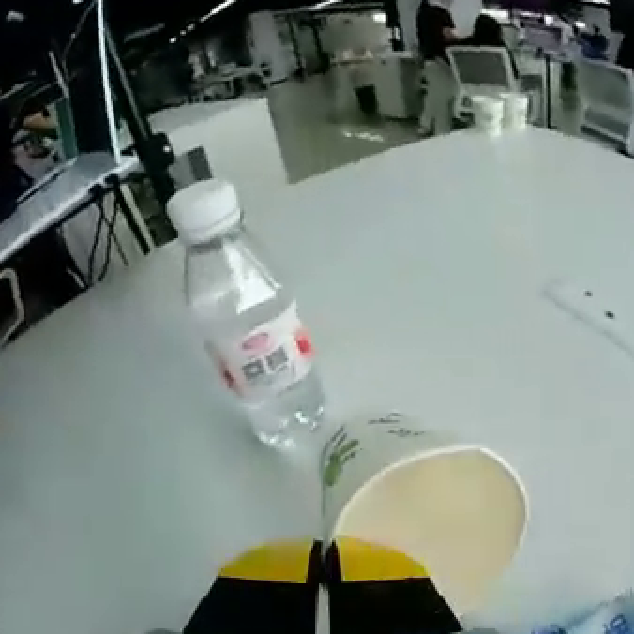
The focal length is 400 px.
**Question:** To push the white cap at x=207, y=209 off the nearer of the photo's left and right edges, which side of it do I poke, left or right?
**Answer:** right

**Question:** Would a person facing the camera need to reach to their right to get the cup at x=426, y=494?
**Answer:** no

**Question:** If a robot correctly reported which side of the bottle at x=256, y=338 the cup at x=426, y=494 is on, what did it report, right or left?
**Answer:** right

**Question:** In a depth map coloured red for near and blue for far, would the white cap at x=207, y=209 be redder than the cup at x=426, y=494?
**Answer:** no

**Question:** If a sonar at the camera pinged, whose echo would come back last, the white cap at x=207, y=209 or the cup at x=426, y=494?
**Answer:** the white cap

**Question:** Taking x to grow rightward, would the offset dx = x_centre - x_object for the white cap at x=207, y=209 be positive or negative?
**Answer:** positive

